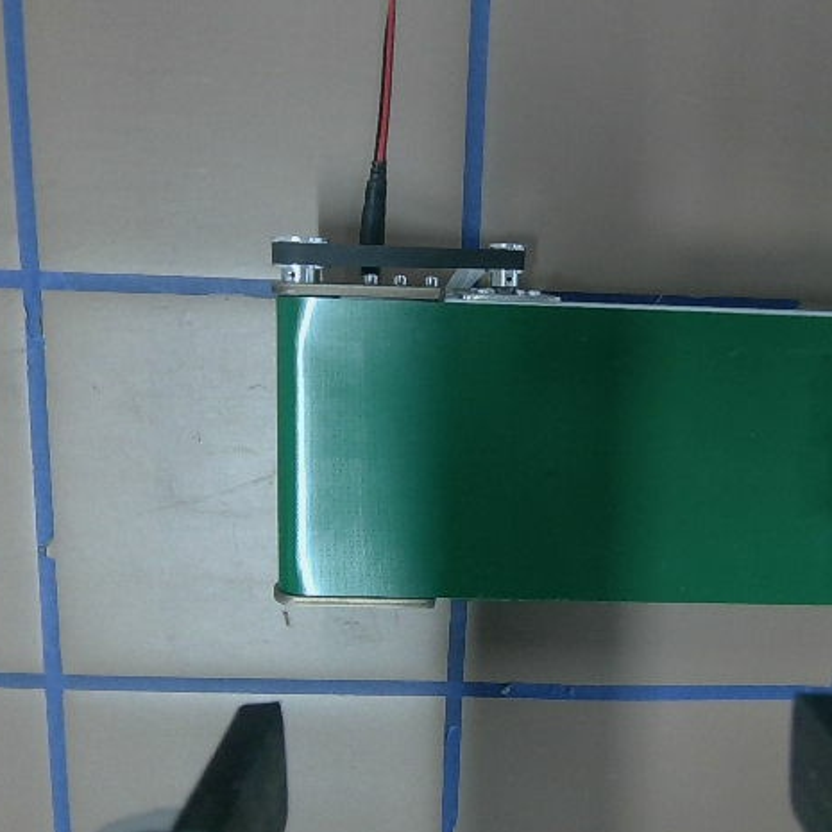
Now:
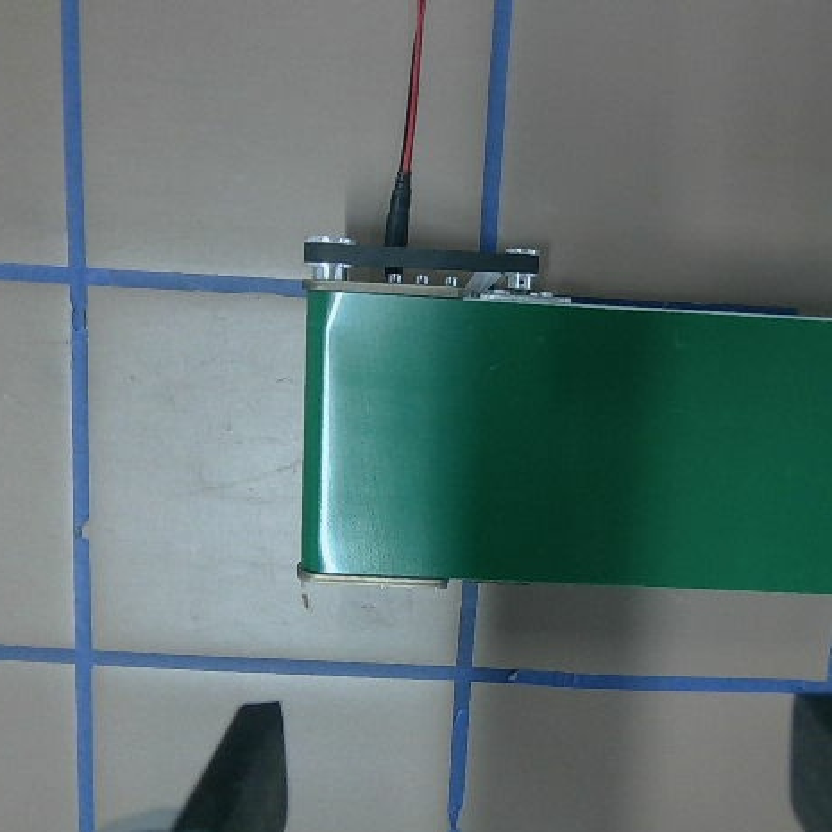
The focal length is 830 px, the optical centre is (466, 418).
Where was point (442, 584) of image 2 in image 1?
[428, 603]
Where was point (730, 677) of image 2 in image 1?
[732, 685]
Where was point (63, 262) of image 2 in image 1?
[15, 265]
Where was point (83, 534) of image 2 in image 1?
[47, 553]
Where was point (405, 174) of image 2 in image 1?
[380, 164]
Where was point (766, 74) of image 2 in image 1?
[764, 50]
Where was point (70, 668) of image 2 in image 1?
[40, 693]
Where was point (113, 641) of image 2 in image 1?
[84, 664]
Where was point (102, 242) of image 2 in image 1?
[57, 243]
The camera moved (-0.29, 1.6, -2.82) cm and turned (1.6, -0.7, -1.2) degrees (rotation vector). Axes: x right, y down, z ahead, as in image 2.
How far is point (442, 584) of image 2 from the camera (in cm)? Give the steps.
Same point in image 1: (428, 603)
Lens distortion: small
With the camera's turn undone = (428, 603) rotated by (-1.6, 0.7, 1.2) degrees = (434, 627)
Disparity in y = 627 - 584 = 43 px
Pixels from centre = 627 - 418 = 209 px
Depth = (focal length × move down - pixels from centre × move ahead) / disparity = (830 × 1.6 - 209 × (-2.82)) / 43 = (1328 - (-589.38)) / 43 = 1917.38 / 43 = 44.6 cm
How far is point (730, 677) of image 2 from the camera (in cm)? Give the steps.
Same point in image 1: (732, 685)
Lens distortion: small
With the camera's turn undone = (732, 685) rotated by (-1.6, 0.7, 1.2) degrees = (740, 718)
Disparity in y = 718 - 677 = 41 px
Pixels from centre = 718 - 418 = 300 px
Depth = (focal length × move down - pixels from centre × move ahead) / disparity = (830 × 1.6 - 300 × (-2.82)) / 41 = (1328 - (-846)) / 41 = 2174 / 41 = 53.0 cm
